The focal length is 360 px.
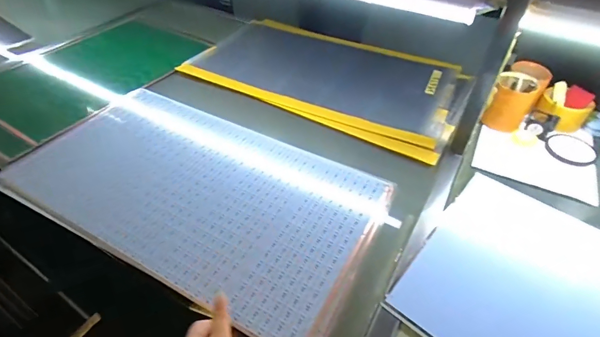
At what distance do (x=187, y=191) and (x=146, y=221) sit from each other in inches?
3.25

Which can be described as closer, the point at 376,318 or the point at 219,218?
the point at 376,318

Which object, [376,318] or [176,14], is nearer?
[376,318]

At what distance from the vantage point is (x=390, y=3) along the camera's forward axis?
1.962 feet

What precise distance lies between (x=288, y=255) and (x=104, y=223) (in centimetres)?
30.0

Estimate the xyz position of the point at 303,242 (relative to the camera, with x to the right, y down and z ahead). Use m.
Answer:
(0.006, 0.116, 0.564)

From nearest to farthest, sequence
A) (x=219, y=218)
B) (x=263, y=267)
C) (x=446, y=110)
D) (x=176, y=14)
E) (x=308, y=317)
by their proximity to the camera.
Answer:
(x=308, y=317) < (x=263, y=267) < (x=219, y=218) < (x=446, y=110) < (x=176, y=14)

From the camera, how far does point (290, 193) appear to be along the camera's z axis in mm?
631

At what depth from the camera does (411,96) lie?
861 mm

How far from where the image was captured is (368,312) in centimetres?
49.4

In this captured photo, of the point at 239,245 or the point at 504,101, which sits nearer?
the point at 239,245

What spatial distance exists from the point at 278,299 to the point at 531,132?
0.63 meters

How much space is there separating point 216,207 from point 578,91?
786 mm

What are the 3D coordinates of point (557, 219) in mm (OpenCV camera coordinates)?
(459, 91, 649)

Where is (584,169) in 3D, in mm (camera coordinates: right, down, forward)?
(557, 3, 712)

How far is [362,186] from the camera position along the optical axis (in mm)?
655

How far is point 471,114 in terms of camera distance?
66.2 centimetres

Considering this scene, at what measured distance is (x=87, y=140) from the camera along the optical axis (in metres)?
0.72

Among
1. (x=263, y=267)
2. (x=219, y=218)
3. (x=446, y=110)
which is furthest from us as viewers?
(x=446, y=110)

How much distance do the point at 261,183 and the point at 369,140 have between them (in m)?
0.25

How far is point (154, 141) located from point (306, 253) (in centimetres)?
38.8

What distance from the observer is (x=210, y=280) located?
0.52 m

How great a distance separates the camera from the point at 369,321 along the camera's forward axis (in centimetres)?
48.6
